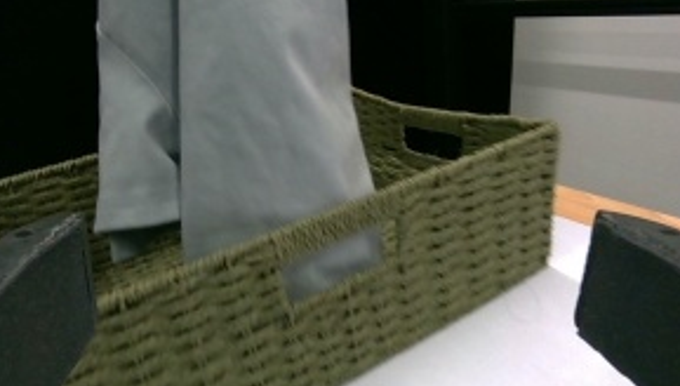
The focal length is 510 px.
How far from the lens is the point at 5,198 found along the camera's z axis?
1.306 feet

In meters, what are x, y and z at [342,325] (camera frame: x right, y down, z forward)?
(0.001, 0.080, 0.307)

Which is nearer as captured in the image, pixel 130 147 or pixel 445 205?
pixel 130 147

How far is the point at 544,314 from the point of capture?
36.8cm

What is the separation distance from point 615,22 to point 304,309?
1452 mm

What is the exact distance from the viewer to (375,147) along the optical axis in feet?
1.77

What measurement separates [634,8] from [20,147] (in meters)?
1.28

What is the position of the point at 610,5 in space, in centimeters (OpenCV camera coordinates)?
(56.3, -39.2, 112.9)

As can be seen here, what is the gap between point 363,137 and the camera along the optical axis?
0.55m

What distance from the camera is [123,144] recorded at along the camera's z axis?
284mm

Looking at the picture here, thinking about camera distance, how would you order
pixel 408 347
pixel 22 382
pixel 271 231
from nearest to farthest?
pixel 22 382, pixel 271 231, pixel 408 347

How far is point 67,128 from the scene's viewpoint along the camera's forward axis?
1015 millimetres

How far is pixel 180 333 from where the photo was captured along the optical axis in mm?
248

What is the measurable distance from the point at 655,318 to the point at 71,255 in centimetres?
9.5

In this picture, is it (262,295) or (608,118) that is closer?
(262,295)

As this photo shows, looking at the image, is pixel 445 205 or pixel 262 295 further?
pixel 445 205

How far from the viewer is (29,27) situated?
932 millimetres

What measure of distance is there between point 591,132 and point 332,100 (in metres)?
1.45

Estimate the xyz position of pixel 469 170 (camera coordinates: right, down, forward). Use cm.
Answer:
(8.1, -1.4, 33.3)

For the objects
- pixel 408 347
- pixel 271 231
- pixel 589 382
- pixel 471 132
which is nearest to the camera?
pixel 271 231

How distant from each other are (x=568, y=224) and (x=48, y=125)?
968mm

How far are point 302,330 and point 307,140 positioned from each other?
0.356 ft

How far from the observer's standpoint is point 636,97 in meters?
1.43
